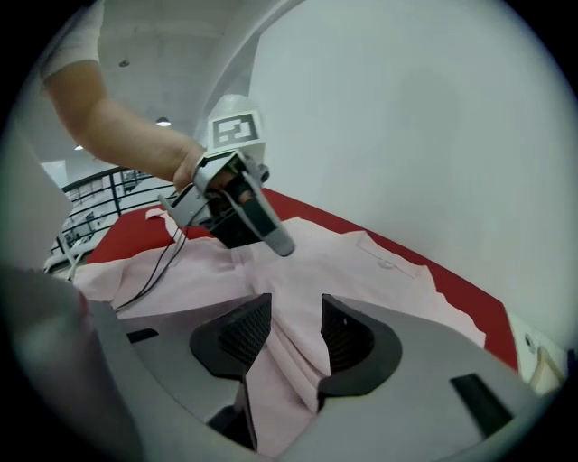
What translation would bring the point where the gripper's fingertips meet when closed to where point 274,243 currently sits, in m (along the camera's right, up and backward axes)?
(-0.017, 0.037, -0.051)

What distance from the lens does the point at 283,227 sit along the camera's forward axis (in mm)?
159

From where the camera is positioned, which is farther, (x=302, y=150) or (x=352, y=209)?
(x=302, y=150)

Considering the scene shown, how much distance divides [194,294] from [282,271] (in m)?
0.14

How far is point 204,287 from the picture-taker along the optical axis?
6.65 inches

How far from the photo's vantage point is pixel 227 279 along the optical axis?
0.626ft

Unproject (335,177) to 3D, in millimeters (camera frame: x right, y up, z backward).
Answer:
(150, 194, -478)

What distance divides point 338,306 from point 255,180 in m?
0.15

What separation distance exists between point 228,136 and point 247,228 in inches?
4.60

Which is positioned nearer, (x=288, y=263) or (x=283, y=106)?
(x=288, y=263)

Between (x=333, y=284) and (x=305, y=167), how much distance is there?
512mm

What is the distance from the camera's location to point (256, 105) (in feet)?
2.06

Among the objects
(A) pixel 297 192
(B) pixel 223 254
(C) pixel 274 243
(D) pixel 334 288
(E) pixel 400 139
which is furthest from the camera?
(A) pixel 297 192

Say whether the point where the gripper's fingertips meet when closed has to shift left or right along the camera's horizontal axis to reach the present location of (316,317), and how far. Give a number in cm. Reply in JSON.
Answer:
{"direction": "right", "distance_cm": 3.4}

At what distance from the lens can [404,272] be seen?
24.4cm

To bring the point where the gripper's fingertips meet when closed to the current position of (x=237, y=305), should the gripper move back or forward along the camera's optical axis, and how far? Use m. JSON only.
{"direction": "back", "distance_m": 0.030}

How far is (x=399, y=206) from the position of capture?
34.1 cm

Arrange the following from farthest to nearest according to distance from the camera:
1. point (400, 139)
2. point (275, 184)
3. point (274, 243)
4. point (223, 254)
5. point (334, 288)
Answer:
point (275, 184) → point (400, 139) → point (223, 254) → point (334, 288) → point (274, 243)

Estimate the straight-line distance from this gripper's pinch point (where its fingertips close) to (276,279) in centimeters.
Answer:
10.3

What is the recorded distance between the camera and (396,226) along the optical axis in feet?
1.18

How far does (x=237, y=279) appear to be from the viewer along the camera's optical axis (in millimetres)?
195

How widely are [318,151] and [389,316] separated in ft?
1.88

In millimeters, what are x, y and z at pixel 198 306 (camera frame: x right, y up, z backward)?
(-126, -100, -143)

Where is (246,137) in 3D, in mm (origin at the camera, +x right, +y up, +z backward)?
(-54, 102, -129)

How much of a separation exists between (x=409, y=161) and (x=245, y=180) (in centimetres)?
41.9

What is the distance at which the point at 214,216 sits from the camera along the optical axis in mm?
175

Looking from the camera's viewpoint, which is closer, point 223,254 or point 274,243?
point 274,243
